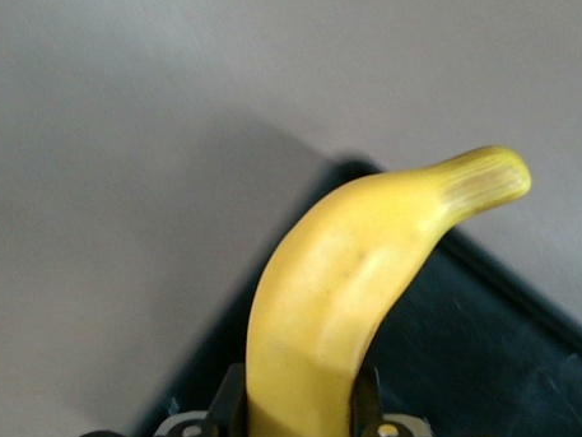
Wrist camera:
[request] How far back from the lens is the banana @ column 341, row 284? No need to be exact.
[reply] 14 cm or so.
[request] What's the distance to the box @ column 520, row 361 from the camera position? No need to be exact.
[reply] Close to 32 cm.
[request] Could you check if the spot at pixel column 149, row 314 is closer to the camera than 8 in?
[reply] No.
